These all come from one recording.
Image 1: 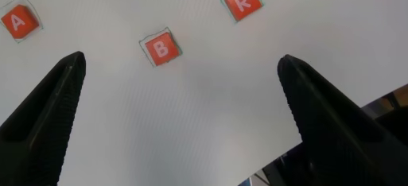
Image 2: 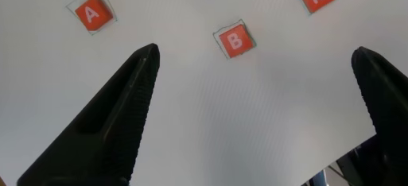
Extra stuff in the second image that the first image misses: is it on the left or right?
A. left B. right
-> A
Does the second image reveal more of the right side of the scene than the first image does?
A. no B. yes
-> A
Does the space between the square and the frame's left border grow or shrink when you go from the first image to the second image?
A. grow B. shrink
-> A
